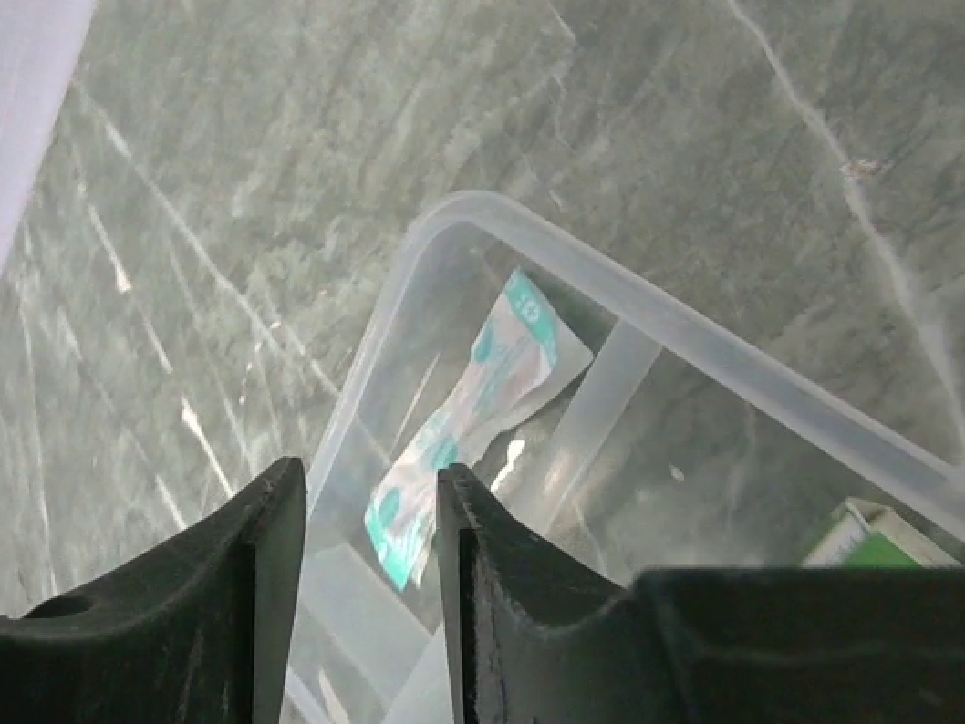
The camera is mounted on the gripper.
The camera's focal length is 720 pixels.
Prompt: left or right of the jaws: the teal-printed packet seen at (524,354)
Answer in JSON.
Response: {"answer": "right"}

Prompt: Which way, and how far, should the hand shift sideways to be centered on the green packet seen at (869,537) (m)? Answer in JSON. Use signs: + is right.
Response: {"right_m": 0.085}

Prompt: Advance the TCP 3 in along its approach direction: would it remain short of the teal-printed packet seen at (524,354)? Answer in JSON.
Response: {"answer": false}

